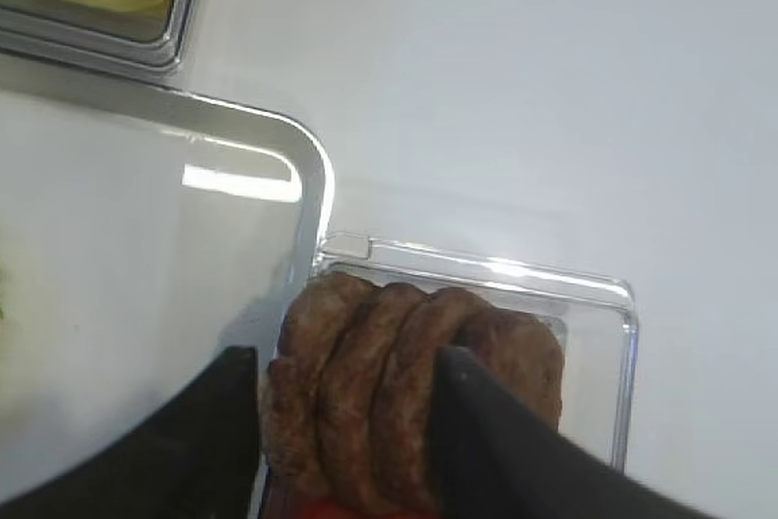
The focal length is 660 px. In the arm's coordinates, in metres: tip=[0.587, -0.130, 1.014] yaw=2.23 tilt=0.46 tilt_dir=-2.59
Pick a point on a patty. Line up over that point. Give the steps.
Patty: pixel (353, 370)
Where the gripper would land: (329, 358)
Error right in the image: about 0.008 m
Error up in the image: about -0.004 m
Image right, in the arm's axes = (cos(yaw), sin(yaw)) = (cos(2.23), sin(2.23)) = (-0.612, 0.790)
Image up, in the arm's axes = (-sin(yaw), cos(yaw)) = (-0.790, -0.612)
Move = error right * image right + error up * image up = 0.008 * (-0.612, 0.790) + (-0.004) * (-0.790, -0.612) = (-0.002, 0.009) m
Target = tip + move = (0.587, -0.130) + (-0.002, 0.009) = (0.585, -0.121) m
Distance to move = sqrt((-0.002)^2 + 0.009^2) = 0.009 m
Lined up before moving (within 0.02 m)? 0.009 < 0.02, so yes
